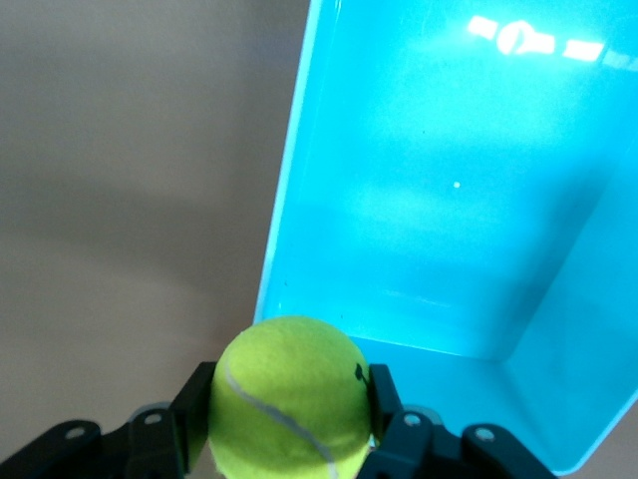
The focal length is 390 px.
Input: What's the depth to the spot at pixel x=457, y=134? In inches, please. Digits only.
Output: 10.5
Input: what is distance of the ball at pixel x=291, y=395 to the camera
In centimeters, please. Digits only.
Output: 12.5
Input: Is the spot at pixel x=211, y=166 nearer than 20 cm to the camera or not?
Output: No
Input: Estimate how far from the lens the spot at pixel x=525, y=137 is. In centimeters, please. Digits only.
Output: 26.7
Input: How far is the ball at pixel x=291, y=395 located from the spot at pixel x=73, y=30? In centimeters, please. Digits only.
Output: 25.9
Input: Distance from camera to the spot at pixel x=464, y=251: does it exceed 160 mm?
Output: Yes
